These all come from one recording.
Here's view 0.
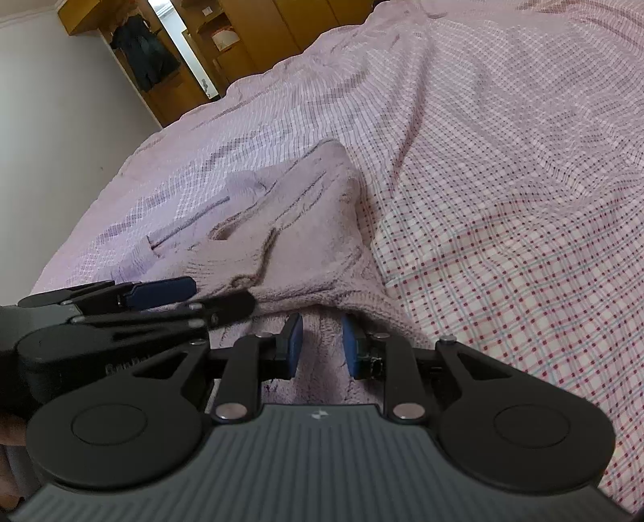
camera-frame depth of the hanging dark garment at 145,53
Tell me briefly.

Around 215.5 cm.

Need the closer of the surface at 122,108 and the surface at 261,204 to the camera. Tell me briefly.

The surface at 261,204 is in front.

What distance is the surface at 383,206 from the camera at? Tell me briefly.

The depth is 21.1 cm.

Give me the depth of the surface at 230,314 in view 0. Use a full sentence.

The camera is 16.5 cm from the surface at 230,314 in view 0.

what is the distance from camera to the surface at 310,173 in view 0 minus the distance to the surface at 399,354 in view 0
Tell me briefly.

The gap is 15.7 cm.

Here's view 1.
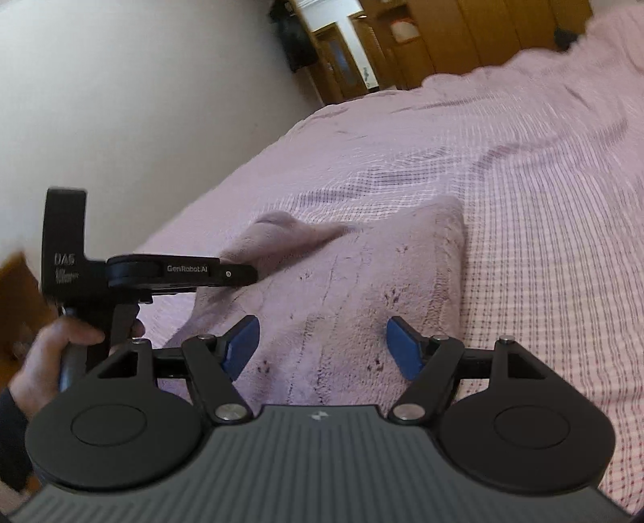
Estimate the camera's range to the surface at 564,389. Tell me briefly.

The depth is 5.4 cm.

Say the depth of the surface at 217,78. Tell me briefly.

Its depth is about 206.2 cm.

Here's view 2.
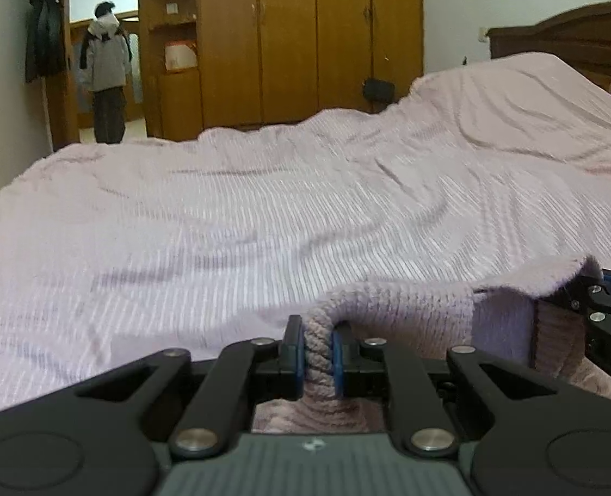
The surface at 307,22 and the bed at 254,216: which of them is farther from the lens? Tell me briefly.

The surface at 307,22, by depth.

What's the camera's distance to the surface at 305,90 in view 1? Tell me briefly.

293.5 cm from the camera.

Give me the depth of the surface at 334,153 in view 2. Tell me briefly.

Roughly 119.1 cm from the viewpoint.

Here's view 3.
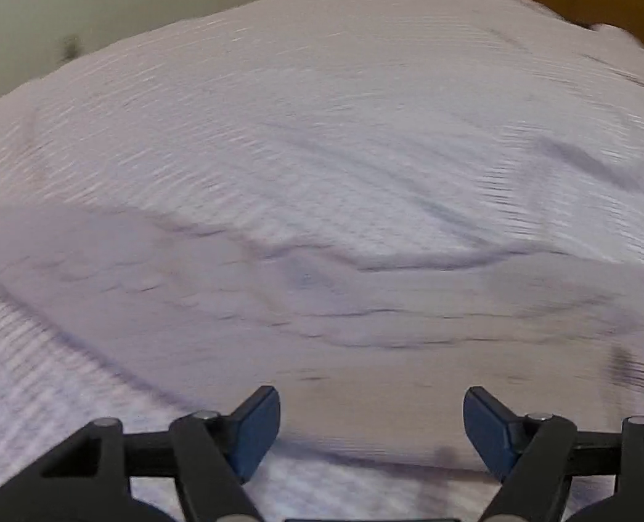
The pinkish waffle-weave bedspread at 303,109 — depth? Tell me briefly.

Roughly 40.2 cm.

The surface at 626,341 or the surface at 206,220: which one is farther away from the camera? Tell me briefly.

The surface at 206,220 sits farther back.

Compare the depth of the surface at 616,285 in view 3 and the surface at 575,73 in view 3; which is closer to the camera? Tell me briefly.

Going with the surface at 616,285 in view 3.

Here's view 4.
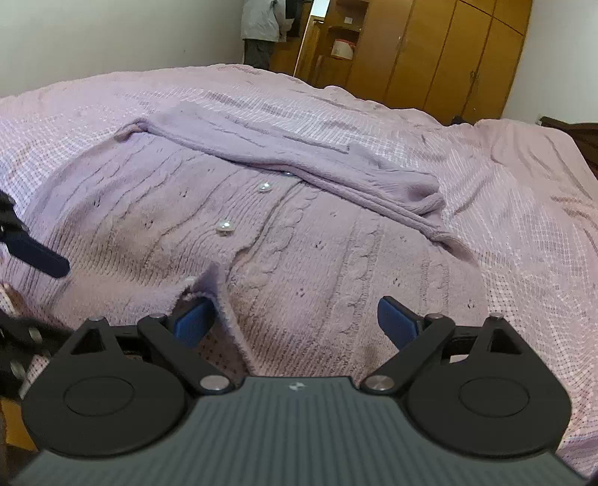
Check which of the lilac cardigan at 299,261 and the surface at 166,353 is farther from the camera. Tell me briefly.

The lilac cardigan at 299,261, by depth.

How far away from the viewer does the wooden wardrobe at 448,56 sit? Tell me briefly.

That's 222.1 cm.

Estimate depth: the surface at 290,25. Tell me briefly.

About 244.7 cm.

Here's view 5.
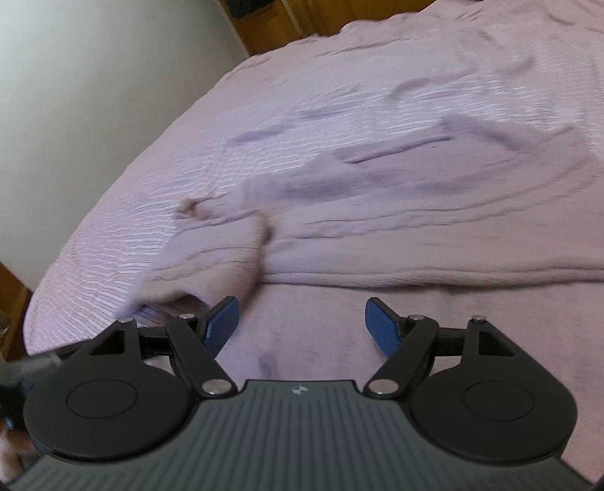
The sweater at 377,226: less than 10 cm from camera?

No.

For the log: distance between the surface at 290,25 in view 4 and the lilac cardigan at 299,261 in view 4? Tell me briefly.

The distance is about 329.5 cm.

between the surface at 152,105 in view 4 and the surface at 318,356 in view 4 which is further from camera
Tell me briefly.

The surface at 152,105 in view 4 is the farther one.

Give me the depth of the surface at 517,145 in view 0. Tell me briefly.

20.0 cm.

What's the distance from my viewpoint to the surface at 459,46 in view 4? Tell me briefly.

Depth: 211.9 cm.

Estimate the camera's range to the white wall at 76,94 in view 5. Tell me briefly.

About 121.9 cm from the camera.

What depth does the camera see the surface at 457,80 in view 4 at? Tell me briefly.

It's about 233.7 cm away.

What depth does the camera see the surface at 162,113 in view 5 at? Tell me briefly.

Roughly 184.4 cm from the viewpoint.

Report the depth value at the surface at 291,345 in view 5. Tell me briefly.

21.9 cm from the camera.

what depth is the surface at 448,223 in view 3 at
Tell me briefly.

Its depth is about 29.8 cm.

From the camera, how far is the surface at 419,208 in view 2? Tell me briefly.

Its depth is about 74.1 cm.

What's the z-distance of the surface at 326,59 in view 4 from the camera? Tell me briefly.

Approximately 264.7 cm.

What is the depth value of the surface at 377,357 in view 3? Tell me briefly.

21.7 cm or so.

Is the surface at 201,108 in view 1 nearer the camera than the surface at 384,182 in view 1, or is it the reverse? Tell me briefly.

Pretty sure it's the surface at 384,182 in view 1.

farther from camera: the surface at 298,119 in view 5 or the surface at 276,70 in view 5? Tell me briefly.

The surface at 276,70 in view 5, I'd say.

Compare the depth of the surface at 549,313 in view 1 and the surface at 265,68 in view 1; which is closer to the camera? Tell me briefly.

Should be the surface at 549,313 in view 1.

